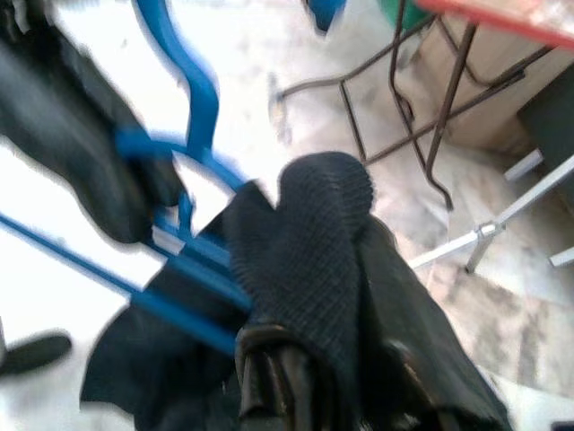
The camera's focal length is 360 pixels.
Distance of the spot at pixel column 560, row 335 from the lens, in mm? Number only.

1164

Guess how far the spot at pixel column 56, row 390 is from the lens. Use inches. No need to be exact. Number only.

28

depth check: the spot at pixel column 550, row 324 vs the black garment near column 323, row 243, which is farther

spot at pixel column 550, row 324

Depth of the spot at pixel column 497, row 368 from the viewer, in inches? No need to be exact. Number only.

40

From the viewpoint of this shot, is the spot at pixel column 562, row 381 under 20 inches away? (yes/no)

no

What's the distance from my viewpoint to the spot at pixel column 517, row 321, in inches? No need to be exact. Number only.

45

